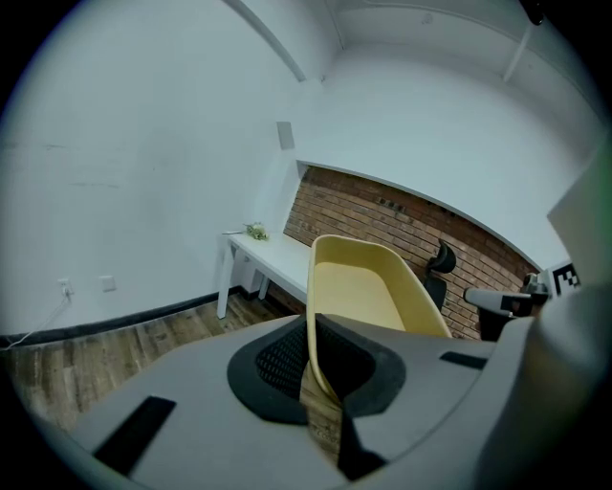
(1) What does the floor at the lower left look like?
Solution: Wood planks
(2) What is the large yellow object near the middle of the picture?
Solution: A yellow bin or tub
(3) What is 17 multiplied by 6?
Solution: 17 multiplied by 6 is 102.
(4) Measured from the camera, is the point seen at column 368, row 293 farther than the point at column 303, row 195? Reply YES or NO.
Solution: NO
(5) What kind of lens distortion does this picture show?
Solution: Fisheye, with dark rounded corners
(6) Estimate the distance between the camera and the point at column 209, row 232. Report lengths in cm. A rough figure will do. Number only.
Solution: 92
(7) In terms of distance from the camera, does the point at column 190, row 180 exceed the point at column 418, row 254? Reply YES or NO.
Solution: NO
